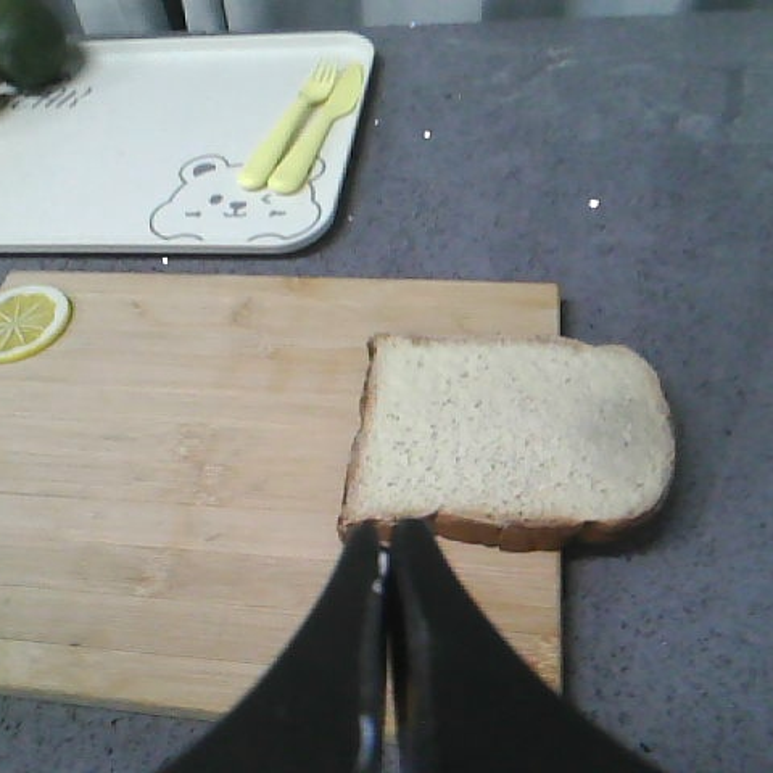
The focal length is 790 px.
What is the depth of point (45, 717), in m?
0.32
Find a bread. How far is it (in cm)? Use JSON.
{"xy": [527, 443], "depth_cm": 34.4}
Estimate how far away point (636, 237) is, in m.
0.47
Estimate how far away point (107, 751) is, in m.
0.31
